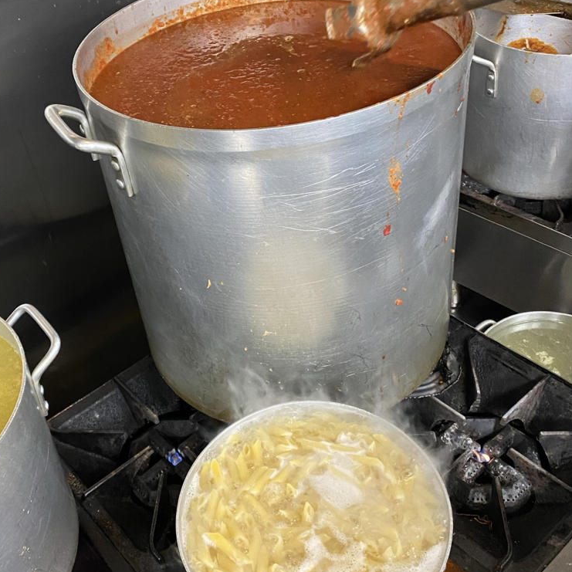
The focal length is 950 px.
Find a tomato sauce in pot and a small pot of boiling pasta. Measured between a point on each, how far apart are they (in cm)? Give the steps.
Tomato sauce in pot: pixel (262, 68), depth: about 113.6 cm
Small pot of boiling pasta: pixel (315, 535), depth: about 100.0 cm
Gap across the image: about 52.2 cm
Depth gap = 113.6 - 100.0 = 13.6 cm
Total distance = sqrt(gap across the image^2 + depth gap^2) = sqrt(52.2^2 + 13.6^2) = 53.9 cm
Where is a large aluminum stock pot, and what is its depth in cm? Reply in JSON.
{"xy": [283, 221], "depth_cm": 97.8}
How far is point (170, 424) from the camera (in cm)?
128.6
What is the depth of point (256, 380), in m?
1.137
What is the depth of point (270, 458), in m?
1.069
